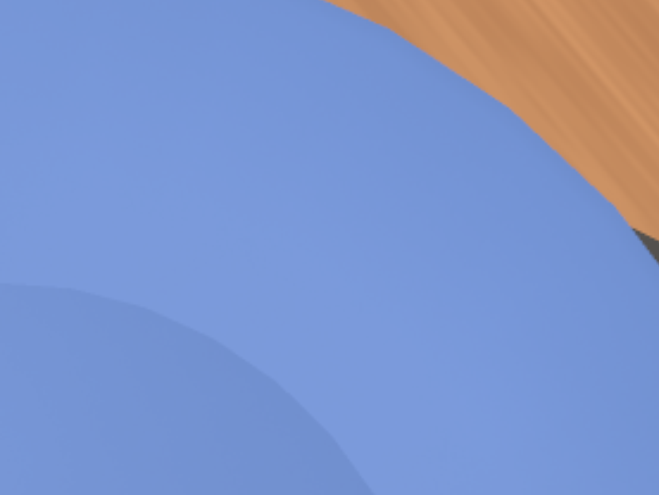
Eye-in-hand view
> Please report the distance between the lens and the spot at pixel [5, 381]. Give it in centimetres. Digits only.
17.7
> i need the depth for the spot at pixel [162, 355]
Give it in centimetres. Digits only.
18.1
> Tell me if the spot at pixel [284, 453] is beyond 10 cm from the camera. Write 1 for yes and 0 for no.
1
